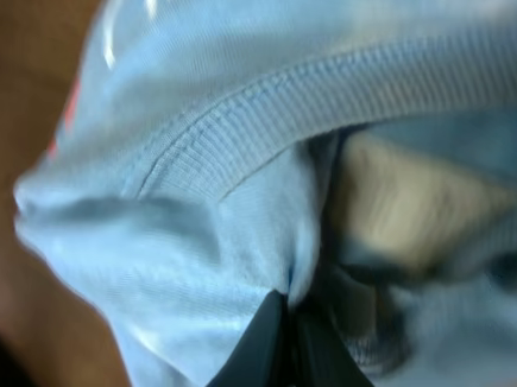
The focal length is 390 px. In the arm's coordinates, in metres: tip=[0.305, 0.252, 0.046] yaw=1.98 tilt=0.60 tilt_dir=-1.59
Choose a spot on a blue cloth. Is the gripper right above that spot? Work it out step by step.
Blue cloth: pixel (500, 56)
Spot straight below the gripper: (315, 291)
Gap right in the picture ≈ 0.038 m
Gap up in the picture ≈ 0.062 m
Picture right, in the arm's axes = (cos(yaw), sin(yaw)) = (cos(1.98), sin(1.98)) = (-0.398, 0.917)
Picture up, in the arm's axes = (-sin(yaw), cos(yaw)) = (-0.917, -0.398)
Move = gap right × picture right + gap up × picture up = 0.038 × (-0.398, 0.917) + 0.062 × (-0.917, -0.398) = (-0.072, 0.010) m
Goal = tip + move = (0.305, 0.252) + (-0.072, 0.010) = (0.233, 0.262) m
Length of the move = √((-0.072)² + 0.010²) = 0.073 m
Lined up (within 0.02 m)? 0.073 ≥ 0.02, so no
